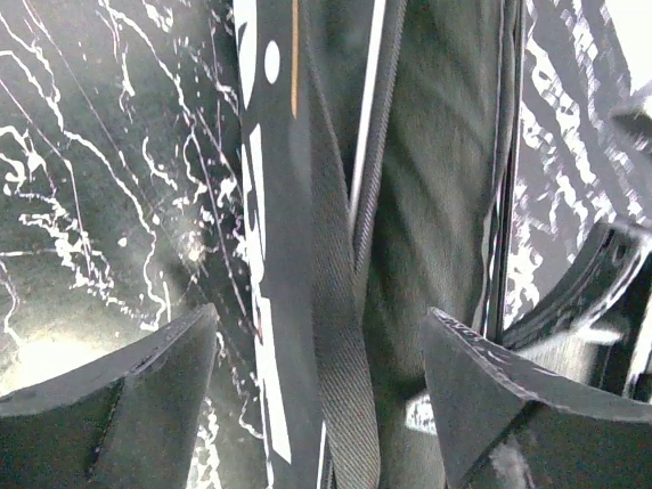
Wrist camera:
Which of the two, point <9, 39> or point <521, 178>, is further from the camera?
The farther one is point <521, 178>.
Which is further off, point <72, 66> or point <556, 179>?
Probably point <556, 179>.
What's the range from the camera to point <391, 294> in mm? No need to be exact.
It's about 185 millimetres away.
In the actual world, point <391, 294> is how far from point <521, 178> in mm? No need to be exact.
Around 308 millimetres.
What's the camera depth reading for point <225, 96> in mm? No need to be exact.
I'd estimate 331 millimetres.
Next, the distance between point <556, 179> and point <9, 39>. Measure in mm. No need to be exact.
They're about 471 millimetres apart.
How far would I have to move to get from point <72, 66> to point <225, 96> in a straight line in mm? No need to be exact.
I get 101 millimetres.
